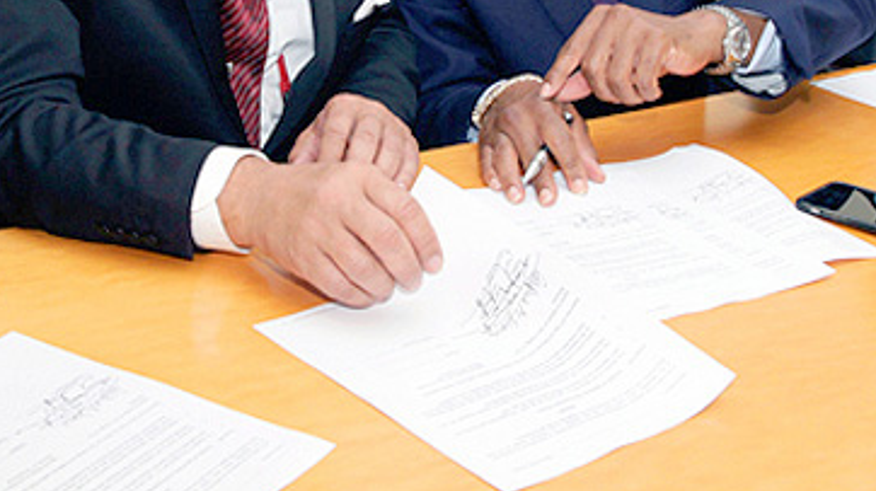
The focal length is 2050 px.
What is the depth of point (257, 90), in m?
1.50
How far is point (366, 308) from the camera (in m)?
1.16
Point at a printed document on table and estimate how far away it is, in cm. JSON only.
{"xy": [506, 354], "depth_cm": 111.2}
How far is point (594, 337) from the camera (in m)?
1.13
